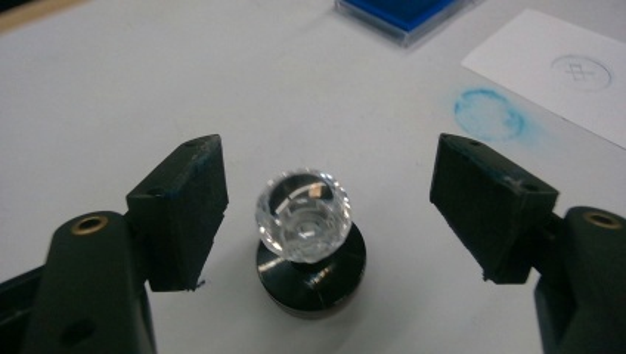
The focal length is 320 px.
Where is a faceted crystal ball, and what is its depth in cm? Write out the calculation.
Pixel: (303, 204)
Endpoints: (291, 172), (317, 261)
Span in pixels = √((317 - 291)² + (261 - 172)²) = 93 px
Real span ≈ 3.5 cm
Distance from the camera = focal length · real span / span in pixels = 320 · 3.5 / 93 = 12.0 cm
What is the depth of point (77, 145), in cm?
23.4
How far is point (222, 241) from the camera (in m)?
0.185
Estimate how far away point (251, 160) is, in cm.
21.6
